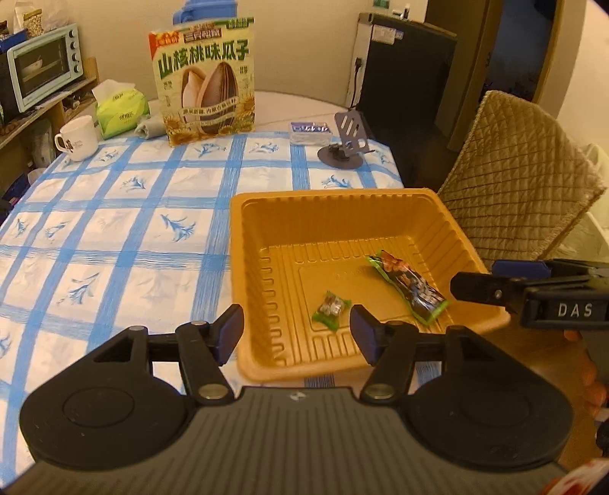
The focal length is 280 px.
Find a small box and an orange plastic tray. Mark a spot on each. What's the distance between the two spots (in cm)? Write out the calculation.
Small box: at (303, 133), depth: about 54.3 cm
Orange plastic tray: at (299, 245), depth: about 37.0 cm
Difference in the image plane: about 22.2 cm
Depth difference = 54.3 - 37.0 = 17.3 cm
Straight-line distance = sqrt(difference in the image plane^2 + depth difference^2) = sqrt(22.2^2 + 17.3^2) = 28.1 cm
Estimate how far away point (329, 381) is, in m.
0.252
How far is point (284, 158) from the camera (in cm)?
52.1
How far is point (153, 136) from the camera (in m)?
0.550
